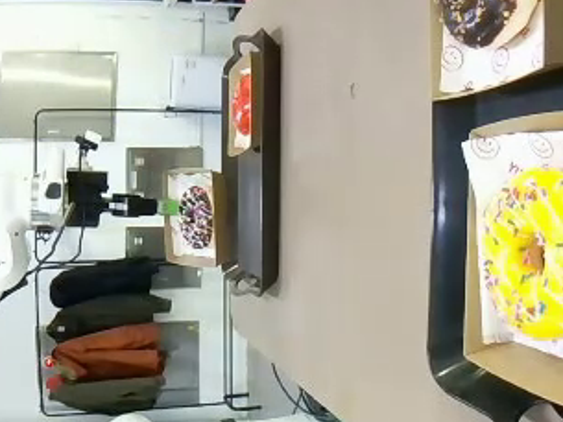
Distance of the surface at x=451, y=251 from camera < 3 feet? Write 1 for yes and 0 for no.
1
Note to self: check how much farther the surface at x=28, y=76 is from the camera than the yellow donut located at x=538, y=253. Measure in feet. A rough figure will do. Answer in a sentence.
Behind the yellow donut located at x=538, y=253, at a greater camera distance, sits the surface at x=28, y=76, by 13 feet.
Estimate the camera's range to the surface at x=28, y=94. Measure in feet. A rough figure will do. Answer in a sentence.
The camera is separated from the surface at x=28, y=94 by 15 feet.
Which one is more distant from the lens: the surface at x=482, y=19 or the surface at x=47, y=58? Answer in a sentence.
Seen from the camera, of the surface at x=482, y=19 and the surface at x=47, y=58 the further one is the surface at x=47, y=58.
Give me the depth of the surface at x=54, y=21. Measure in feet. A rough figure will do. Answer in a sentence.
The camera is separated from the surface at x=54, y=21 by 15 feet.
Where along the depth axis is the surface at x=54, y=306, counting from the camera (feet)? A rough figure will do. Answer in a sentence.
Looking through the camera, the surface at x=54, y=306 is about 14 feet away.
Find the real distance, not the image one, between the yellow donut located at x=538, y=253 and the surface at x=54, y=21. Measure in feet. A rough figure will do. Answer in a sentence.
The straight-line distance between the yellow donut located at x=538, y=253 and the surface at x=54, y=21 is 16 feet.
